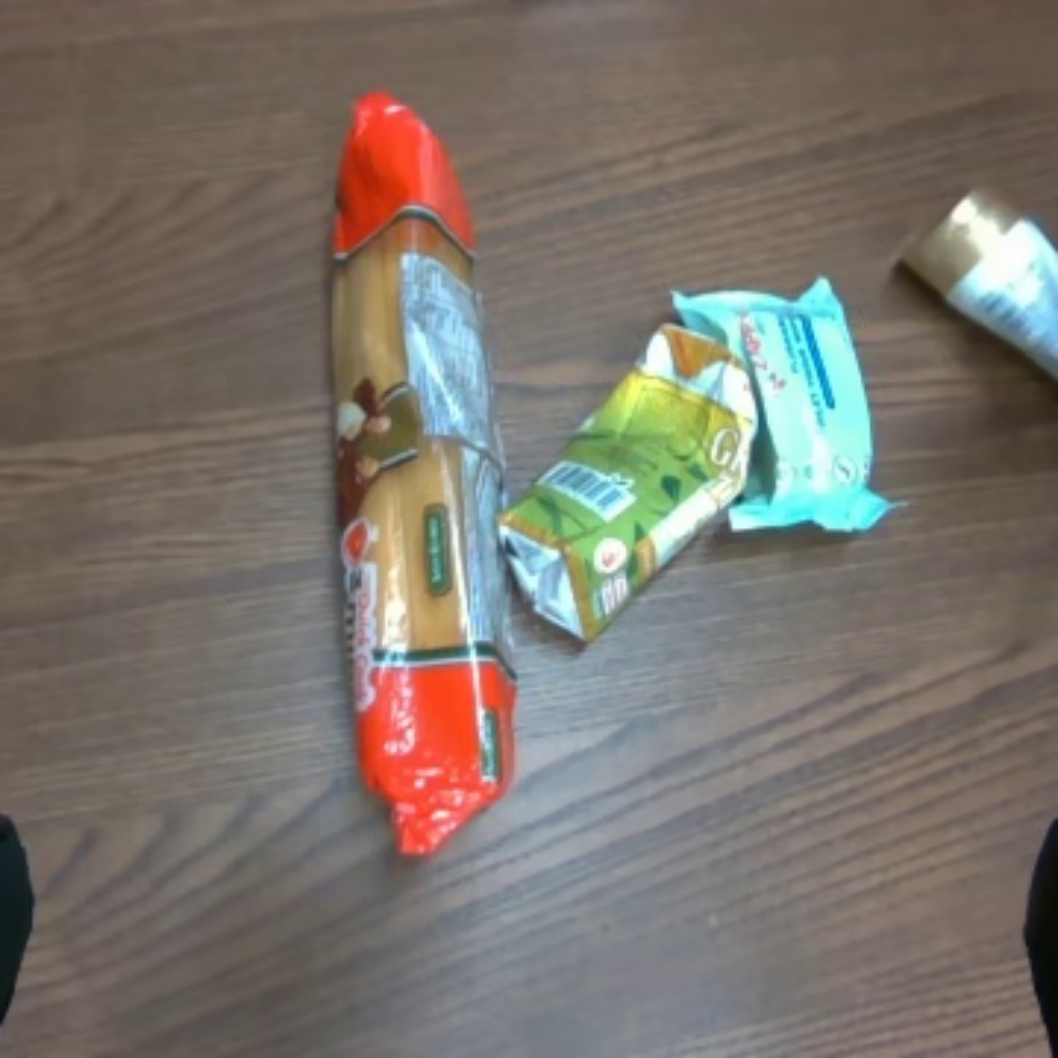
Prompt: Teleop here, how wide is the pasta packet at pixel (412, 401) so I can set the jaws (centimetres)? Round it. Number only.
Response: 6

